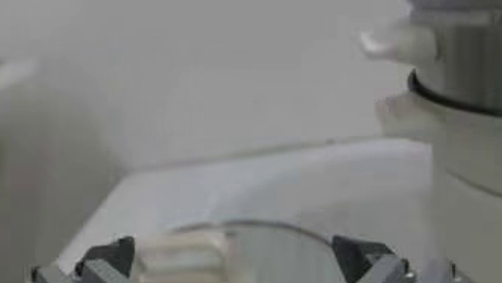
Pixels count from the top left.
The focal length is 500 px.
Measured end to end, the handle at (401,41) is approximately 5.8 centimetres.
